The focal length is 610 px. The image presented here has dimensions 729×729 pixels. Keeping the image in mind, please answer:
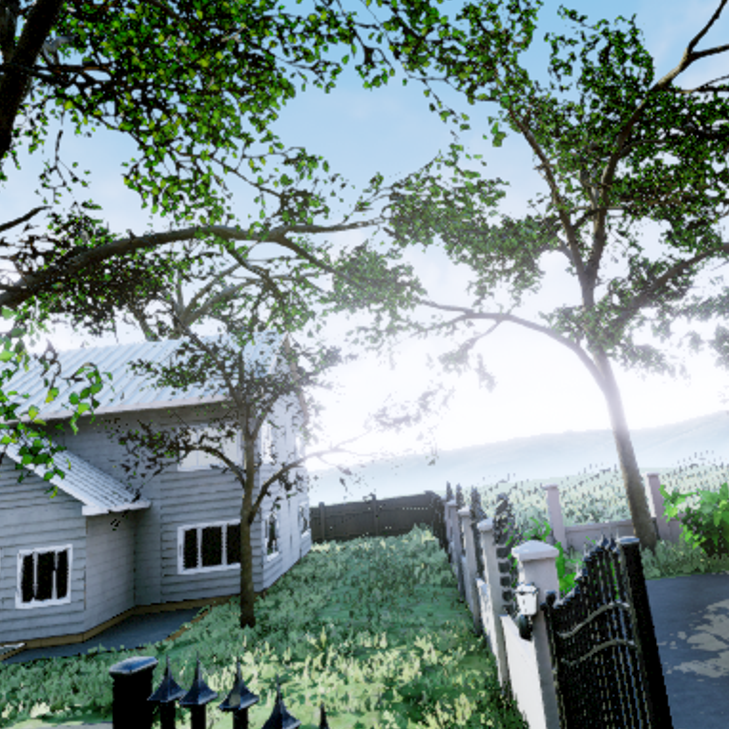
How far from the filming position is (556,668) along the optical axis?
20.2ft

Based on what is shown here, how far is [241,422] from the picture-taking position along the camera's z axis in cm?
1644

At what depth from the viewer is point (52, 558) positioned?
1697cm

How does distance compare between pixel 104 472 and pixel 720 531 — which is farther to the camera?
pixel 104 472

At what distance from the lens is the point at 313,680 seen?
10975 mm

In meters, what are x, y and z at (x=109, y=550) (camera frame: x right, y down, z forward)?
(-6.92, 5.01, 18.17)

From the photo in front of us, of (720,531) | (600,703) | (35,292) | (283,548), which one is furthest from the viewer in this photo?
(283,548)

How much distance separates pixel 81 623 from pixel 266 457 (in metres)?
6.94

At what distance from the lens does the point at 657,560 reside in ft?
59.0

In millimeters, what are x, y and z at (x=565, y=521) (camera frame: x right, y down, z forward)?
(8147, 6149, 24396)

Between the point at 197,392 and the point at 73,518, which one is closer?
the point at 73,518

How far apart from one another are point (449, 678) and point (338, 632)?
4069 millimetres

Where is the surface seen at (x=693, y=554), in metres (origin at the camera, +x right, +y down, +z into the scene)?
(9.56, 5.39, 17.40)

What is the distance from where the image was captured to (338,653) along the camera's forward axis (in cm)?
1231

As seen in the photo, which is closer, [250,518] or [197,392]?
[250,518]

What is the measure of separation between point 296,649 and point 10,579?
351 inches

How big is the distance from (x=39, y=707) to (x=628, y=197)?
1882cm

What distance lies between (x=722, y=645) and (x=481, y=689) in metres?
4.40

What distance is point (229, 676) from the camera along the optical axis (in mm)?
11633

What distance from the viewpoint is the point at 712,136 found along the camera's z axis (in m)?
18.0

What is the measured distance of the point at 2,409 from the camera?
6116 millimetres

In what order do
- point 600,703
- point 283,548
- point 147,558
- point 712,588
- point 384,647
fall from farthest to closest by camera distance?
1. point 283,548
2. point 147,558
3. point 712,588
4. point 384,647
5. point 600,703

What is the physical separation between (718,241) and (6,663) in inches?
800
